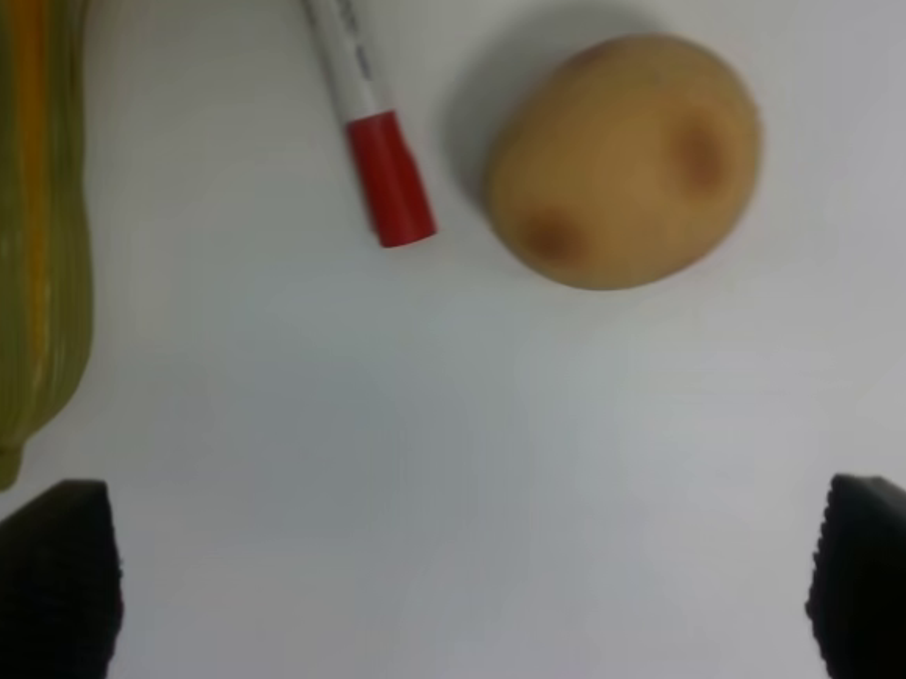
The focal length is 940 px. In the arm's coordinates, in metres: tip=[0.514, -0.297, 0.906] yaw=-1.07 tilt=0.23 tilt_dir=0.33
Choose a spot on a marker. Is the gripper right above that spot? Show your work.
Marker: pixel (386, 166)
Where the gripper would land: (443, 319)
Error right in the picture ≈ -0.016 m
Error up in the picture ≈ 0.048 m
Picture right, in the arm's axes = (cos(yaw), sin(yaw)) = (cos(-1.07), sin(-1.07)) = (0.480, -0.877)
Picture up, in the arm's axes = (-sin(yaw), cos(yaw)) = (0.877, 0.480)
Move = error right · picture right + error up · picture up = -0.016 · (0.480, -0.877) + 0.048 · (0.877, 0.480) = (0.034, 0.037) m
New position = tip + move = (0.514, -0.297) + (0.034, 0.037) = (0.548, -0.260) m
Length of the move = √(0.034² + 0.037²) = 0.050 m
Lined up (within 0.02 m)? 0.050 ≥ 0.02, so no
